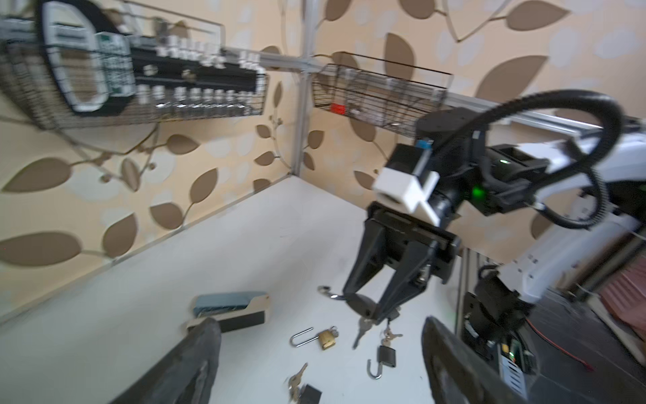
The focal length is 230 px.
**Where does the black padlock located at (x=387, y=352) sit, left or right, with respect to the gripper?**
right

**Where does the key located at (x=294, y=380) sit, left or right, with respect to the gripper?**
left

**Where does the brass padlock located at (x=326, y=337) sit, left or right, with respect to the gripper?**
right

**how far is the black padlock located at (x=387, y=352) in front of gripper along the direction its pointing**
approximately 20.8 cm

**Please estimate how far the key located at (x=294, y=380) lies ahead of the gripper tips along its pointing axis.**
approximately 15.6 cm

